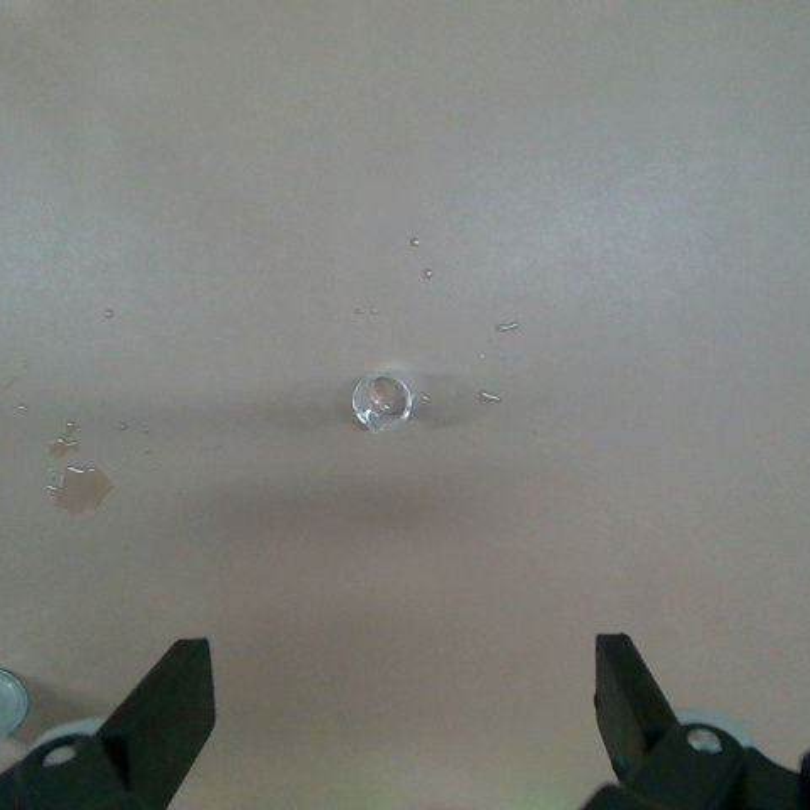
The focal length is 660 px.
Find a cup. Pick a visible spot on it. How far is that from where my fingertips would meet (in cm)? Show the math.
Where the fingertips would meet: at (406, 645), depth ~ 16.4 cm
Cup: at (382, 404), depth ~ 62.2 cm
Ahead = object depth - fingertip depth = 62.2 - 16.4 = 45.8 cm
Right of the fingertips ~ -5.3 cm
Down from the fingertips ~ -6.3 cm
Total distance = sqrt(ahead**2 + right**2 + down**2) = sqrt(45.8**2 + (-5.3)**2 + (-6.3)**2) = 46.5 cm
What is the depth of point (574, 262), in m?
0.592
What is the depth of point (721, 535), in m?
0.627
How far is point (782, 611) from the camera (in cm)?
63.6
